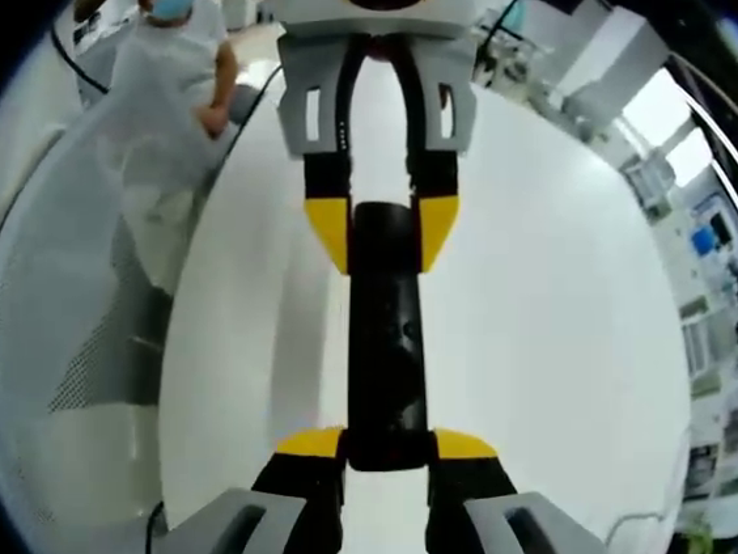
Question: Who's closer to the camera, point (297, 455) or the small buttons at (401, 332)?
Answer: Point (297, 455)

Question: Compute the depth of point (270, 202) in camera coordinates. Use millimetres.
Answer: 283 mm

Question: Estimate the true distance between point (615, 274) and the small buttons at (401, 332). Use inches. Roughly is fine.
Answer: 22 in

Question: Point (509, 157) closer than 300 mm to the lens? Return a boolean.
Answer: False

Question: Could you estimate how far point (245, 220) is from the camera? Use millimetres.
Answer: 267 mm

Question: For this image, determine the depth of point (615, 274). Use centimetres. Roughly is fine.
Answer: 40 cm

